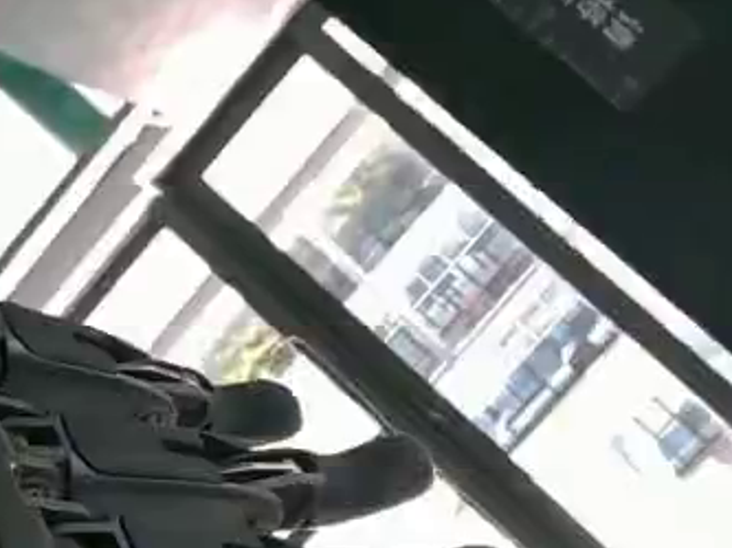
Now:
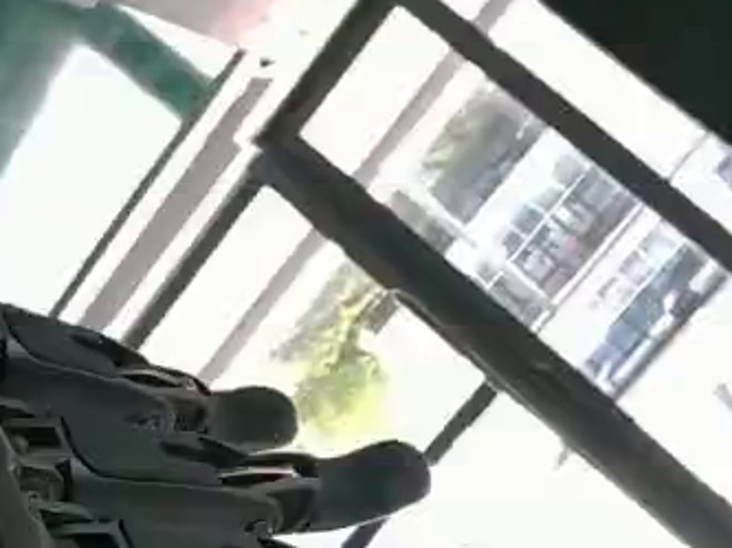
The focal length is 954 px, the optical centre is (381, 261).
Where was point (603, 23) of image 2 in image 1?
[468, 107]
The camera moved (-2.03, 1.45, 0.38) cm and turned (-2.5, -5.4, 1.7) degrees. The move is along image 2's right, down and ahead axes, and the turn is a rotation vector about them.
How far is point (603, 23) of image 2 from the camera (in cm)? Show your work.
In image 1: (468, 107)
Lens distortion: small
With the camera's turn undone = (468, 107) rotated by (2.5, 5.4, -1.7) degrees = (555, 58)
Parallax in x = 555 - 603 = -48 px
Pixels from centre = 555 - 381 = 174 px
Depth = (focal length * move right - pixels from centre * move ahead) / parallax = (954 * (-2.03) - 174 * 0.38) / (-48) = (-1936.62 - 66.12) / (-48) = -2002.74 / (-48) = 41.7 cm
